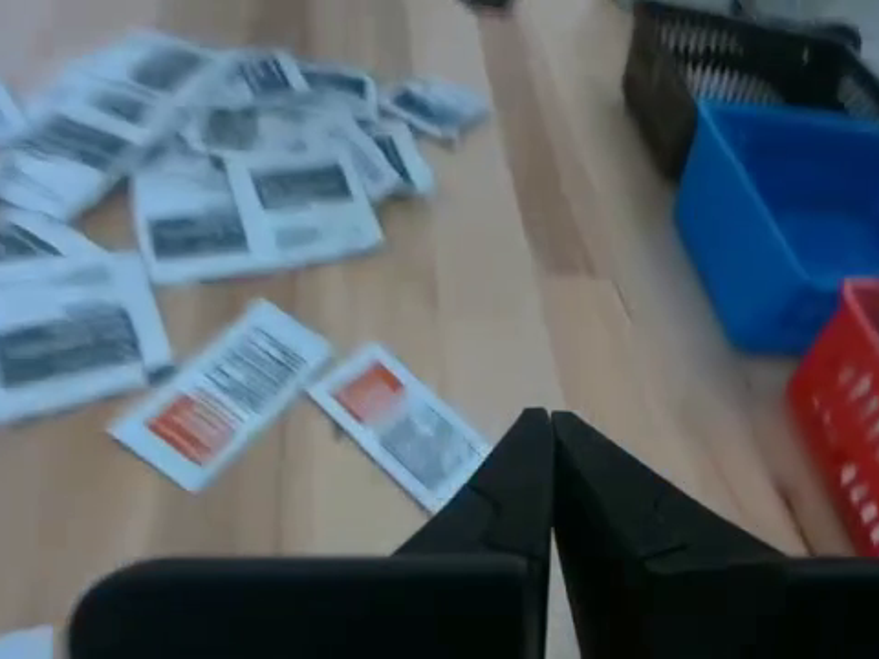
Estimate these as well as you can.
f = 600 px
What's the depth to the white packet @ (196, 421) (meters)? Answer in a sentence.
The white packet @ (196, 421) is at a depth of 0.182 meters.
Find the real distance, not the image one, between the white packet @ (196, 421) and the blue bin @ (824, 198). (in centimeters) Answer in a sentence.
The real-world distance between the white packet @ (196, 421) and the blue bin @ (824, 198) is approximately 32.6 centimeters.
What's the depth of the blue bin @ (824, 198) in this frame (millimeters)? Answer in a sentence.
Measured from the camera, the blue bin @ (824, 198) is 328 millimeters away.
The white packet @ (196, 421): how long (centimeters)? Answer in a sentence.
Measured along its longest side, the white packet @ (196, 421) is about 6.3 centimeters.
